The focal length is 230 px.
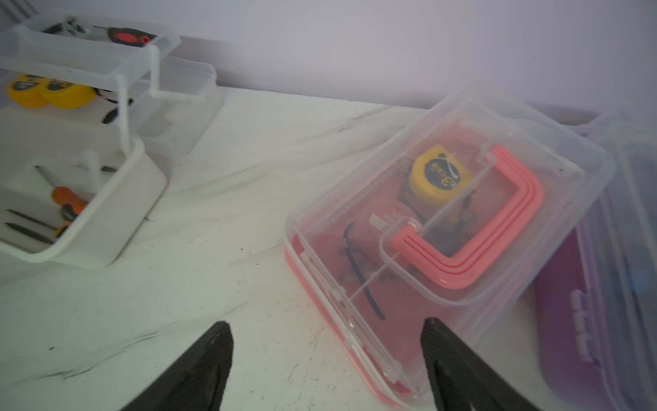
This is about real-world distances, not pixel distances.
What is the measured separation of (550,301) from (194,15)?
1.963ft

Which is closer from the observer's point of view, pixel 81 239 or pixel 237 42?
pixel 81 239

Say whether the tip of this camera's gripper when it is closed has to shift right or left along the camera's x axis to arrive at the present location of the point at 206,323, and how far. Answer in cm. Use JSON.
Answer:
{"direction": "left", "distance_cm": 13.5}

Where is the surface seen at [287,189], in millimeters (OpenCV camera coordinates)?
(-56, -18, 340)

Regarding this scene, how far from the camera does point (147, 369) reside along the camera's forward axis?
0.792ft

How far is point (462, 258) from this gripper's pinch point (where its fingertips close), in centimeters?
11.5

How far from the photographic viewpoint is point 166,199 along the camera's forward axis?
0.341 metres

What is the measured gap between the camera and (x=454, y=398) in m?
0.076

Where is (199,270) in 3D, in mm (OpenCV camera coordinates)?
(-158, 79, 288)

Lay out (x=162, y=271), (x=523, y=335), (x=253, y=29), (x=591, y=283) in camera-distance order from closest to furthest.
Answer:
1. (x=591, y=283)
2. (x=523, y=335)
3. (x=162, y=271)
4. (x=253, y=29)

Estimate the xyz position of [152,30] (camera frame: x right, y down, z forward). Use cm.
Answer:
(-24.7, -22.9, 32.7)

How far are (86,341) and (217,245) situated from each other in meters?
0.162

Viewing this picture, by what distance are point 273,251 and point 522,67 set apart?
17.48 inches

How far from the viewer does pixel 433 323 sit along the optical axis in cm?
8.9

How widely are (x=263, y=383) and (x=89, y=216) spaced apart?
0.248 metres

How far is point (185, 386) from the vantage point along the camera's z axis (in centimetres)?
6.7

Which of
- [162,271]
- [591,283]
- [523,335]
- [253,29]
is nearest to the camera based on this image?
[591,283]

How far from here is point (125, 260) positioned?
29.9cm

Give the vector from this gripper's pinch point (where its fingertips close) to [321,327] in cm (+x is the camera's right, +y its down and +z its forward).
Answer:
(-0.5, 7.7, 15.8)

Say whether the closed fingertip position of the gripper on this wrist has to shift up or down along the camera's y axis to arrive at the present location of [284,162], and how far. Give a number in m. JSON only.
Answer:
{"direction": "up", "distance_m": 0.111}

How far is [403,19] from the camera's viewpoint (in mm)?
325

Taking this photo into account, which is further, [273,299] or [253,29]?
[253,29]

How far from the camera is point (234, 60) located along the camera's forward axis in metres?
0.414

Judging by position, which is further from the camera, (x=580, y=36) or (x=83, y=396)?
(x=580, y=36)

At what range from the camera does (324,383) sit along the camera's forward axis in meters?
0.230

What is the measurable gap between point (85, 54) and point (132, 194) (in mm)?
169

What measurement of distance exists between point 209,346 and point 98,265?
0.315m
